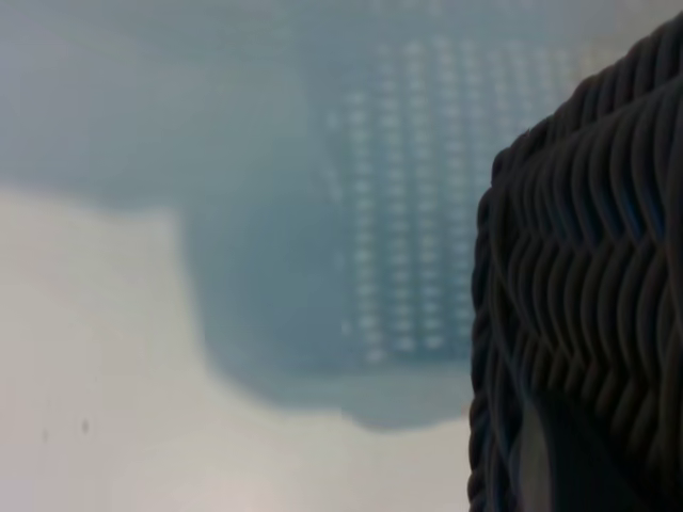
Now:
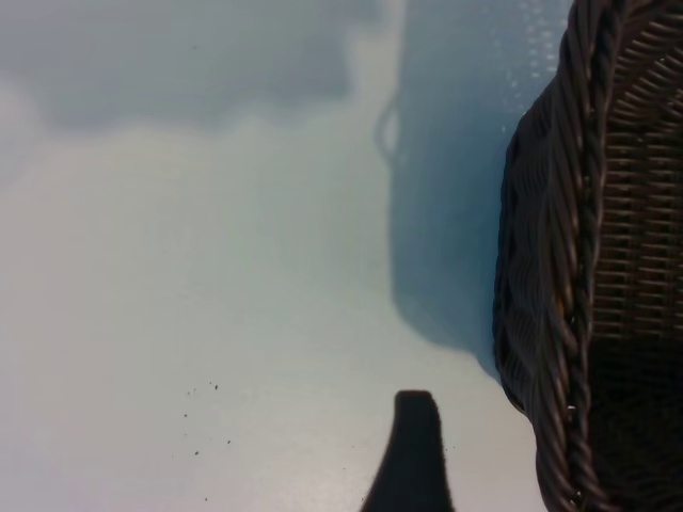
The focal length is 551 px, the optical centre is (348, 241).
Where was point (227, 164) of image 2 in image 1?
[161, 91]
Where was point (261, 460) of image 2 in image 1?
[188, 470]
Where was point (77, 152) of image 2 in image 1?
out of view
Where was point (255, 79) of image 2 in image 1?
out of view
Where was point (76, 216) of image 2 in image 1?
out of view
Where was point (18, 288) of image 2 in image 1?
out of view
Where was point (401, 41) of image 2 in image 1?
out of view
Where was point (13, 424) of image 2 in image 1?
out of view
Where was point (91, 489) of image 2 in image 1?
out of view
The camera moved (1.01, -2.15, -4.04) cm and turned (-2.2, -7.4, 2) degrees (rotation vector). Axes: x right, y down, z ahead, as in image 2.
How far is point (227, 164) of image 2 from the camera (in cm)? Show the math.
Same point in image 1: (161, 91)
Lens distortion: small
Corrected for the turn = (161, 91) rotated by (2.2, 7.4, -2) degrees = (231, 79)
Shift in y = 79 - 164 = -85 px
Pixels from centre = 79 - 241 = -162 px
Depth = (focal length * move down - pixels from centre * move ahead) / shift = (551 * (-2.15) - (-162) * (-4.04)) / (-85) = (-1184.65 - 654.48) / (-85) = -1839.13 / (-85) = 21.6 cm
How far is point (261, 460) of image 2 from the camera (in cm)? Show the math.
Same point in image 1: (188, 470)
Lens distortion: small
Corrected for the turn = (188, 470) rotated by (2.2, 7.4, -2) degrees = (272, 444)
Shift in y = 444 - 460 = -16 px
Pixels from centre = 444 - 241 = 203 px
Depth = (focal length * move down - pixels from centre * move ahead) / shift = (551 * (-2.15) - 203 * (-4.04)) / (-16) = (-1184.65 - (-820.12)) / (-16) = -364.53 / (-16) = 22.8 cm
